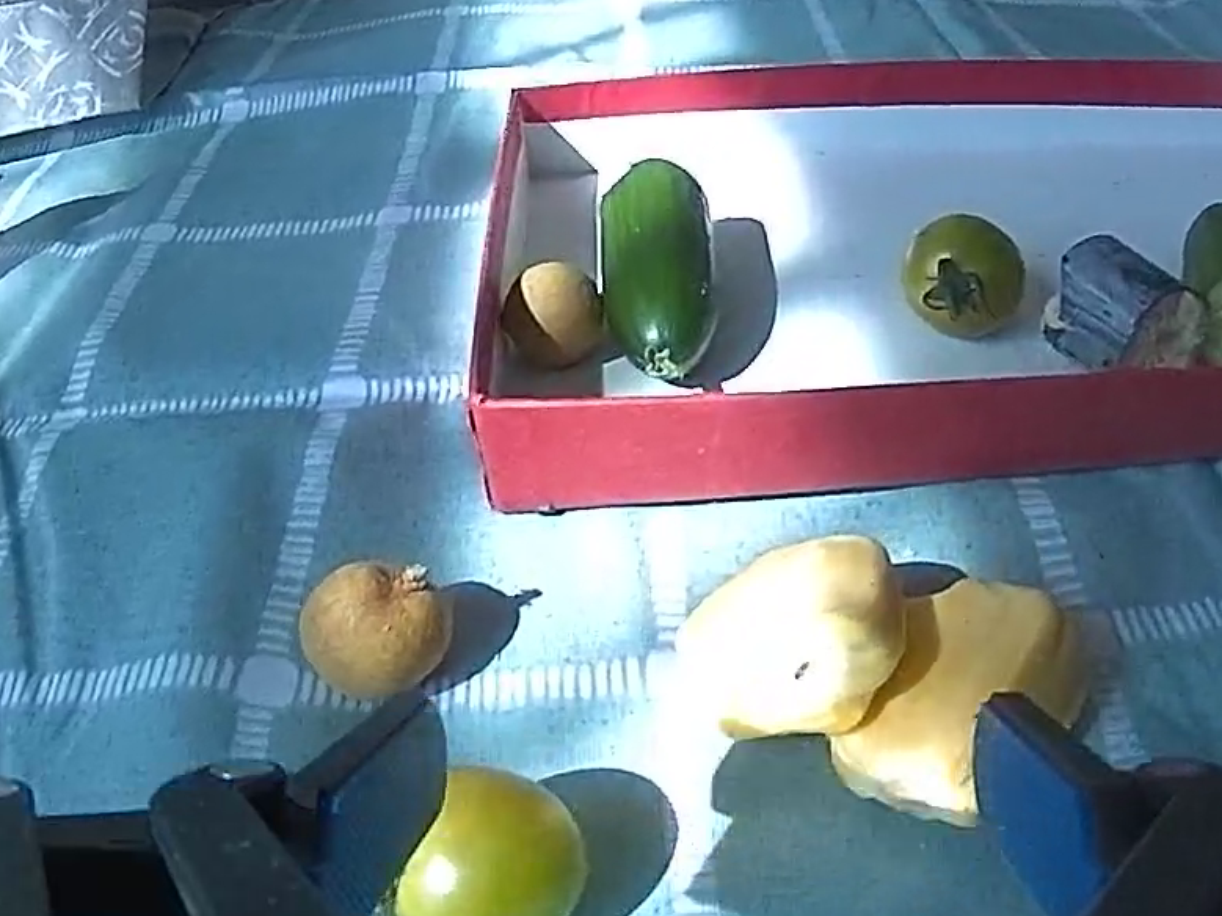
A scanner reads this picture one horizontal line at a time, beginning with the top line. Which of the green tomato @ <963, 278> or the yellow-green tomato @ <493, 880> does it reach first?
the green tomato
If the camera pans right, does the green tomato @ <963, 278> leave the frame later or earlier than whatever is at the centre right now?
later
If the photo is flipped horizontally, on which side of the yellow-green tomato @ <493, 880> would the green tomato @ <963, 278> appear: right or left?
left
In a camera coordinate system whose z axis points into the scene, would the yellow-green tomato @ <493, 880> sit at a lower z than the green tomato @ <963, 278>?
yes
